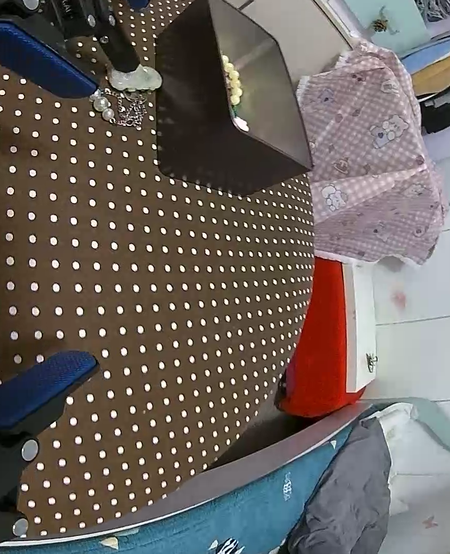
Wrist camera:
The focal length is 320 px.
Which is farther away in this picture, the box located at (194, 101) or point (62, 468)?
The farther one is the box located at (194, 101).

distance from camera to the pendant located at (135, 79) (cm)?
Depth: 18.0 centimetres.

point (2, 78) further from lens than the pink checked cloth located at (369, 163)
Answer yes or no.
No.

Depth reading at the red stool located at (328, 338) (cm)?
127.4 centimetres or so.

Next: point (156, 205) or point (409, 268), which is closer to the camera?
Pretty sure it's point (156, 205).

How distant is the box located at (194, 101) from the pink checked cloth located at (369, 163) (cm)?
Best guess: 80.8 centimetres.

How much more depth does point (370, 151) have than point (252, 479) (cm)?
I'd say 12.8 centimetres.

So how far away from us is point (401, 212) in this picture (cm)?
It's about 95.9 centimetres away.

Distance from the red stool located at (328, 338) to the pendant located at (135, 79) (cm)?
They're about 126.5 centimetres apart.

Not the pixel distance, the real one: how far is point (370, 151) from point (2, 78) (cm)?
Around 92.9 centimetres, point to point.

